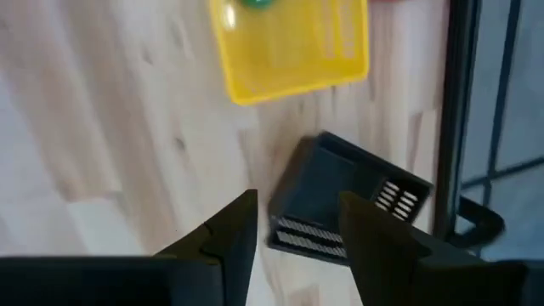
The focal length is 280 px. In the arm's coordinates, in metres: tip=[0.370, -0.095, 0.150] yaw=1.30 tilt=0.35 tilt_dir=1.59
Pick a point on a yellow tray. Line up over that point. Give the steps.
Yellow tray: pixel (293, 42)
Spot straight below the gripper: (227, 131)
Offset right in the image ~ 0.061 m
Offset up in the image ~ 0.078 m
Image right, in the arm's axes = (cos(yaw), sin(yaw)) = (cos(1.30), sin(1.30)) = (0.267, 0.964)
Image up, in the arm's axes = (-sin(yaw), cos(yaw)) = (-0.964, 0.267)
Move = offset right * image right + offset up * image up = 0.061 * (0.267, 0.964) + 0.078 * (-0.964, 0.267) = (-0.059, 0.080) m
New position = tip + move = (0.370, -0.095) + (-0.059, 0.080) = (0.311, -0.015) m
Distance to move = sqrt((-0.059)**2 + 0.080**2) = 0.099 m
Lined up already (within 0.02 m)? 0.099 >= 0.02, so no
